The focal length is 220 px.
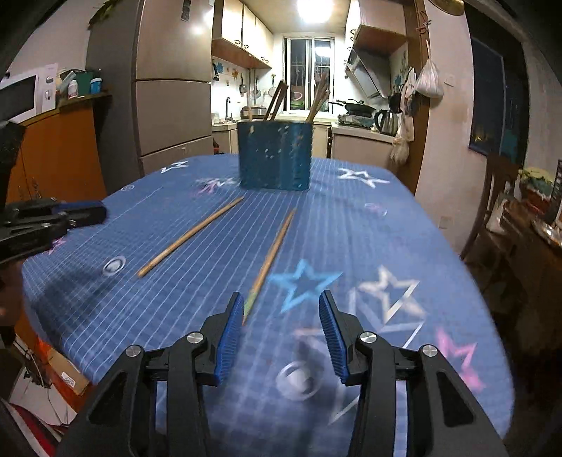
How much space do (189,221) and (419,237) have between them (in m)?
0.358

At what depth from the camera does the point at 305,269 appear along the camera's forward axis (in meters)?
0.227

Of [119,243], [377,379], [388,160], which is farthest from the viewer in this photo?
[388,160]

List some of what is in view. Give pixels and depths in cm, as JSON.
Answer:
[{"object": "utensil holder", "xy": [275, 154], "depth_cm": 38.3}]

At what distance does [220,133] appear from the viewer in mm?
1547

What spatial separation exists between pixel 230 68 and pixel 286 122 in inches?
111.11

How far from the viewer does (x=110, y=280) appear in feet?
0.648

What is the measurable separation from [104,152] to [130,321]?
1.143 m

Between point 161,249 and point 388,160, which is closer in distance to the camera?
point 161,249

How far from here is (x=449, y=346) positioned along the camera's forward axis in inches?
5.10

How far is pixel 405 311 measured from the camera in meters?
0.171

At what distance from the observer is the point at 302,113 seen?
9.816ft

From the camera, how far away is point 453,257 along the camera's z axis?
0.238 m

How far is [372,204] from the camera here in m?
0.382

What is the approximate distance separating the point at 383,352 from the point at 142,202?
1.597ft

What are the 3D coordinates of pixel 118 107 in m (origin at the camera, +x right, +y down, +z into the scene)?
(-0.734, -0.600, 0.633)

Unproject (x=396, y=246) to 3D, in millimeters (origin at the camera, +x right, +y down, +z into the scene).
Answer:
(156, 10, 263)

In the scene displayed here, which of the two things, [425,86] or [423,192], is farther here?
[423,192]
